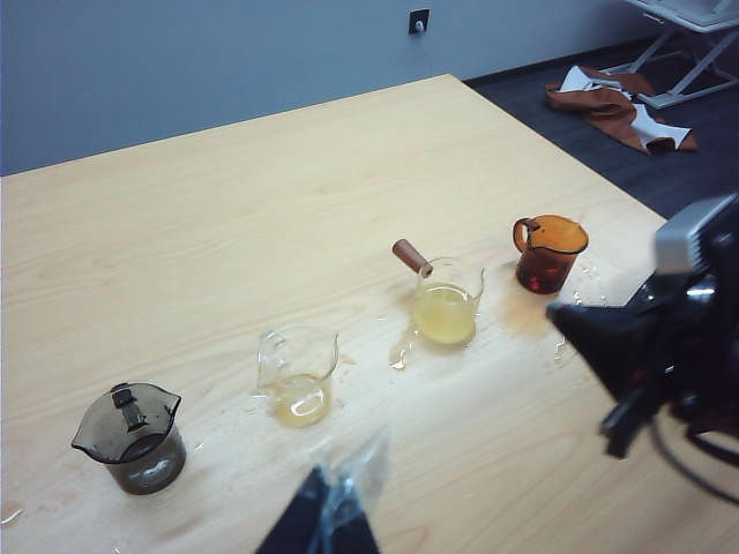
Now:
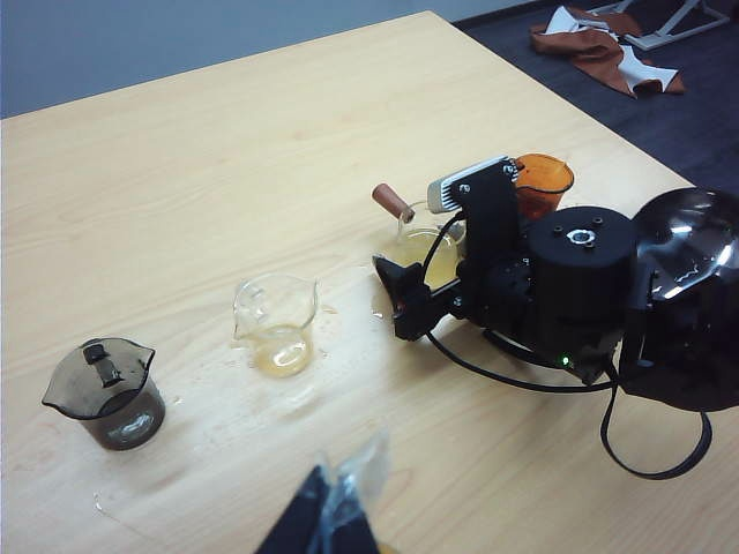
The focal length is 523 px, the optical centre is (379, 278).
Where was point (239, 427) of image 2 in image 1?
[257, 476]
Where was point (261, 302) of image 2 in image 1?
[283, 351]
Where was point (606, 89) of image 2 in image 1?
[620, 145]
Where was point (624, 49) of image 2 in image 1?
[636, 107]
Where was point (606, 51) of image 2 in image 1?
[619, 109]
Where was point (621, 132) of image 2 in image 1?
[635, 191]
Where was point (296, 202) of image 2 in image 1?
[318, 254]
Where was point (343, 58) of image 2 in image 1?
[367, 117]
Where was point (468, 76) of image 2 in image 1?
[485, 137]
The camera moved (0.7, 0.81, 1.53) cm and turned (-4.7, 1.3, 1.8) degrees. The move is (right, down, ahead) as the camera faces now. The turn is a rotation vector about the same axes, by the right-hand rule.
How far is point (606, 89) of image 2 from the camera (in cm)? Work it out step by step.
Match in image 1: (620, 145)
Lens distortion: small
Without the rotation = (620, 145) rotated by (4.7, -1.3, -1.8) degrees = (607, 92)
Disparity in y = 92 − 89 = 3 px, too small to triangulate
Estimated depth ≈ 217.0 cm
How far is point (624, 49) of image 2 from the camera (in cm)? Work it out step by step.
Match in image 1: (636, 107)
Lens distortion: small
Without the rotation = (636, 107) rotated by (4.7, -1.3, -1.8) degrees = (623, 52)
Disparity in y = 52 − 49 = 3 px, too small to triangulate
Estimated depth ≈ 233.8 cm
